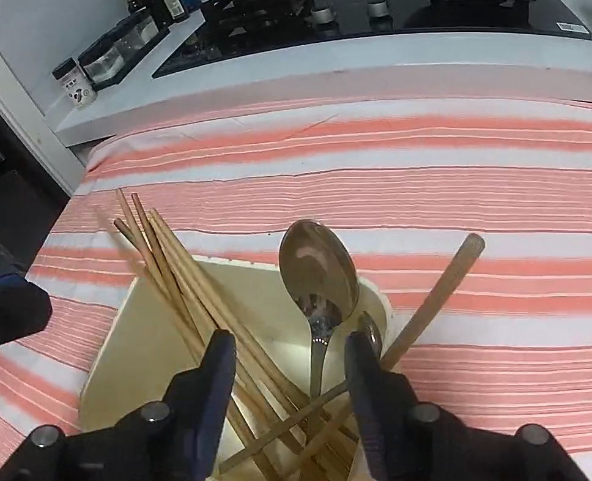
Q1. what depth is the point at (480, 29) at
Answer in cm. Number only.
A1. 42.3

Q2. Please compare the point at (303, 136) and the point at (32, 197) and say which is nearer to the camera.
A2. point at (303, 136)

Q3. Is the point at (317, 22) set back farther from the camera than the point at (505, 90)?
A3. yes

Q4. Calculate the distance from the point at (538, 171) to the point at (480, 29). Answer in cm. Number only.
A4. 24.4

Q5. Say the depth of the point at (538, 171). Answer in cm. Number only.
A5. 32.8

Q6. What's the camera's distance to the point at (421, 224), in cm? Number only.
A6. 33.6

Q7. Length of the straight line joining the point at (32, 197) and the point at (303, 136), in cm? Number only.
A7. 80.0

